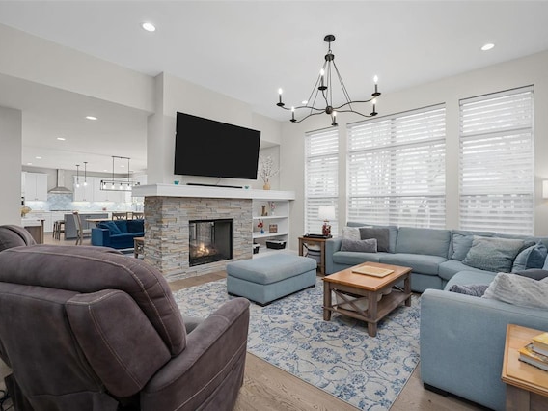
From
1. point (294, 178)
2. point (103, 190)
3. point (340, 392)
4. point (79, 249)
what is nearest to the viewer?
point (79, 249)

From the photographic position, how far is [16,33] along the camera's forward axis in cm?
330

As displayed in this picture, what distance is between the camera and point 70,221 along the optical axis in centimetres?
943

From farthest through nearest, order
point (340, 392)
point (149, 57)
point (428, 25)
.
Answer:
point (149, 57)
point (428, 25)
point (340, 392)

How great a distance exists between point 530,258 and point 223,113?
4717mm

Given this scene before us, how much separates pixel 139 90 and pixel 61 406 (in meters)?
4.28

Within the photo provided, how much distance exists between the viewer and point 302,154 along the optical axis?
6.13 meters

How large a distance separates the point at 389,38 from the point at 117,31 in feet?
10.3

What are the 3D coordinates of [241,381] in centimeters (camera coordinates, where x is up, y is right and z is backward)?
(-110, -20, -178)

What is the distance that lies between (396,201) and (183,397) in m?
4.50

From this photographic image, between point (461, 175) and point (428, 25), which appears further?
point (461, 175)

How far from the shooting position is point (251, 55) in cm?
375

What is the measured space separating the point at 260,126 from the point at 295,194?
1662 mm

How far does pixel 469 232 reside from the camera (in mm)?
3724

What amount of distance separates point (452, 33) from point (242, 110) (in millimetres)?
3468

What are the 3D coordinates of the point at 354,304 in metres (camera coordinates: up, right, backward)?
(-0.96, 0.79, -2.70)

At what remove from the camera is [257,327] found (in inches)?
107

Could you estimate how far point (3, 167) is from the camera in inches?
172

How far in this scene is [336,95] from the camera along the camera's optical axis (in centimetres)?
500

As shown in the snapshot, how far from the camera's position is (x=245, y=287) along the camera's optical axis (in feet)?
11.1

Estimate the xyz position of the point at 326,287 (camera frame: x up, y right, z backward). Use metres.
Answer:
(-0.81, 0.53, -2.79)

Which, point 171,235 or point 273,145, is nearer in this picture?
point 171,235

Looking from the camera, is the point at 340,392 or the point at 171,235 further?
the point at 171,235
